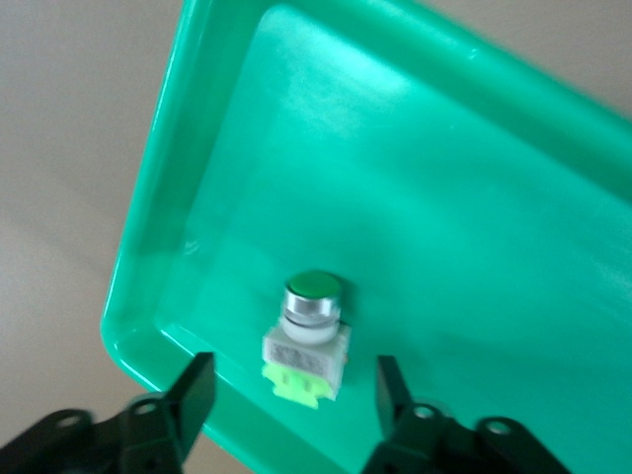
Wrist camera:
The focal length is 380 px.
Estimate the distance that separates the green button near (307, 340) and the green tray near (444, 197). (in cm) Digits only. -> 9.1
Say the depth of the green button near (307, 340). (in cm) Digits only. -> 18.4
Where along the depth axis is the green tray near (444, 197), counting from the camera? (in cm) Digits only. -> 16.4
Which sits in front relative to the camera, the surface at (480, 430) or the surface at (144, 220)? -> surface at (480, 430)
